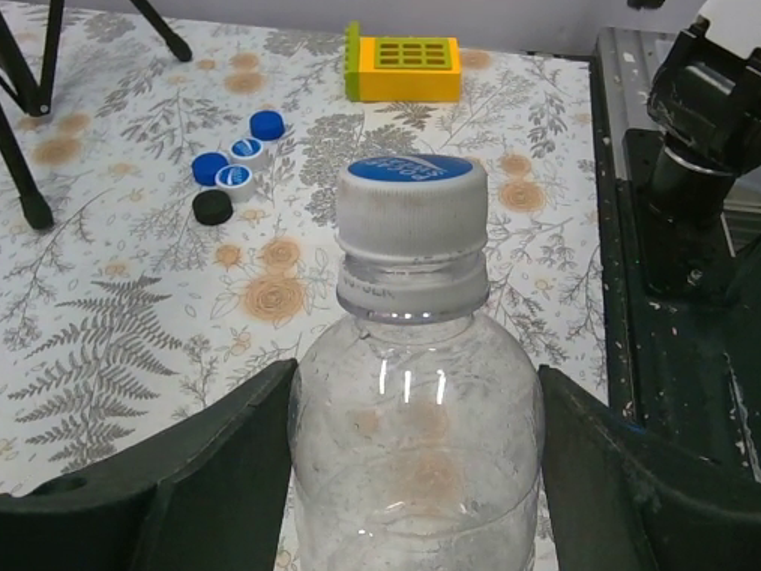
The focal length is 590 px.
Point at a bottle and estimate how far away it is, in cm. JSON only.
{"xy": [416, 429], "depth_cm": 11.7}
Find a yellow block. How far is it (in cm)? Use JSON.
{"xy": [380, 84], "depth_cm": 55.8}
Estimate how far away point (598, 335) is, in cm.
41.0
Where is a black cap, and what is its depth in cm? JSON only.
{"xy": [210, 205], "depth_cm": 45.7}
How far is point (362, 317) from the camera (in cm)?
11.8
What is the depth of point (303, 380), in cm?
12.9
